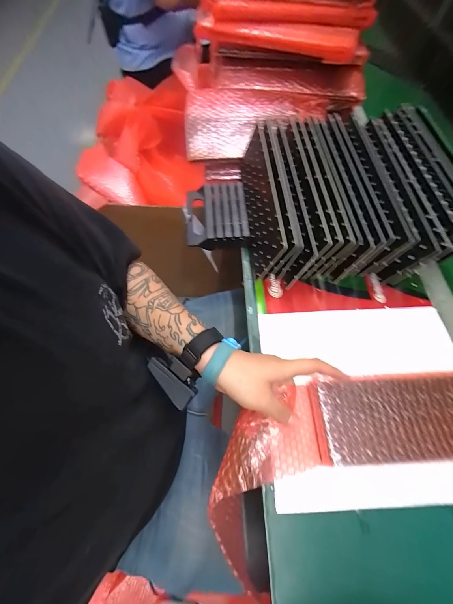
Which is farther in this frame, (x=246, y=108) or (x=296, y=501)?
(x=246, y=108)

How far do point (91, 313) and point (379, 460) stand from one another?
35.5 centimetres

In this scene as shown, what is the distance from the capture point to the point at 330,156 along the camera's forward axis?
0.408 meters

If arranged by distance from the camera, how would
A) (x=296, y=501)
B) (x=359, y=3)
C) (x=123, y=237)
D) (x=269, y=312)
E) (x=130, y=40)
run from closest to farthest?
(x=296, y=501) < (x=123, y=237) < (x=269, y=312) < (x=359, y=3) < (x=130, y=40)

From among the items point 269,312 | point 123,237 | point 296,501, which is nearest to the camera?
point 296,501

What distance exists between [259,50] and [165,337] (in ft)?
1.920

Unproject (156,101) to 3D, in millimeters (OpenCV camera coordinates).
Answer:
(-269, -763, 954)

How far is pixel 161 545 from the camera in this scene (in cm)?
36.1

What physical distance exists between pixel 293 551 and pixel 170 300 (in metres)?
0.335

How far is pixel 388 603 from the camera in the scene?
0.266 m

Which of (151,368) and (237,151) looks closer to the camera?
(151,368)

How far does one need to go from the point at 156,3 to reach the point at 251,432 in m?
1.424

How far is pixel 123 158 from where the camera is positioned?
834 millimetres

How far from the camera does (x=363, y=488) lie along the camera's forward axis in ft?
1.008

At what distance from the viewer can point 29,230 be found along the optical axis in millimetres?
187

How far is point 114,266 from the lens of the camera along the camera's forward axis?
31.7 centimetres

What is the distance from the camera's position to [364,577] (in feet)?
0.924

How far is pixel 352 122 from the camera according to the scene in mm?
456

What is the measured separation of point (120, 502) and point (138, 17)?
1.531 metres

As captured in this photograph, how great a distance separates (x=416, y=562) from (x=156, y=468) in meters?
0.313

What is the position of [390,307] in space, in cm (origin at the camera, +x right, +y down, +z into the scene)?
(27.2, 0.9, 41.5)

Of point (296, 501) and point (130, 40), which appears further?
point (130, 40)

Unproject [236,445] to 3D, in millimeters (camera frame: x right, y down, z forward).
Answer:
(11, 169, 297)
